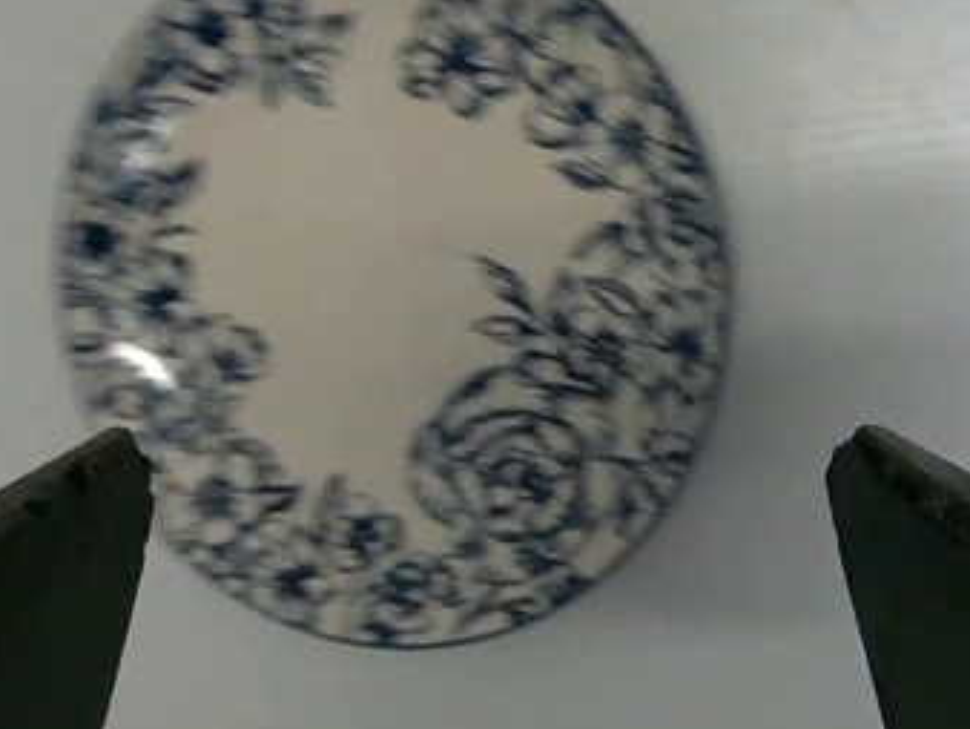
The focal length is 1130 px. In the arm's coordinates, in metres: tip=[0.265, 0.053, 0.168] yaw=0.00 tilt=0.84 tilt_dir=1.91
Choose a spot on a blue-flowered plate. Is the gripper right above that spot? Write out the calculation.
Blue-flowered plate: at (403, 282)
Spot straight below the gripper: (707, 319)
Gap right in the picture ~ -0.092 m
Gap up in the picture ~ 0.008 m
Picture right, in the arm's axes = (cos(yaw), sin(yaw)) = (cos(0.00), sin(0.00)) = (1.000, 0.000)
Picture up, in the arm's axes = (-sin(yaw), cos(yaw)) = (0.000, 1.000)
Move = gap right * picture right + gap up * picture up = -0.092 * (1.000, 0.000) + 0.008 * (0.000, 1.000) = (-0.092, 0.008) m
Goal = tip + move = (0.265, 0.053) + (-0.092, 0.008) = (0.173, 0.061) m
Length of the move = sqrt((-0.092)**2 + 0.008**2) = 0.092 m
Lined up (within 0.02 m)? 0.092 >= 0.02, so no
